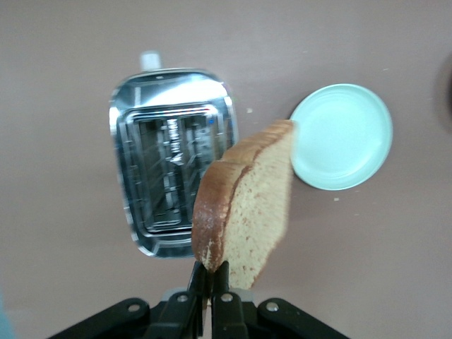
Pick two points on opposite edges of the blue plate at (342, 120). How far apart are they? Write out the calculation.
True span: about 19.7 cm
Opposite edges: (341, 84), (342, 188)
Apparent span = sqrt((342 - 341)^2 + (188 - 84)^2) = 104 px
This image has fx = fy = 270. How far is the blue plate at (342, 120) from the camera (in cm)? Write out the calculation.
Depth = focal length * true span / apparent span = 270 * 19.7 / 104 = 51.1 cm
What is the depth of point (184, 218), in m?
0.364
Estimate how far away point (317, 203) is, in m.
0.562
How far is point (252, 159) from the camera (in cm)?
15.2
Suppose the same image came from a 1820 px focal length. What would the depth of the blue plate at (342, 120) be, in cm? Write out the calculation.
Depth = focal length * true span / apparent span = 1820 * 19.7 / 104 = 344.8 cm
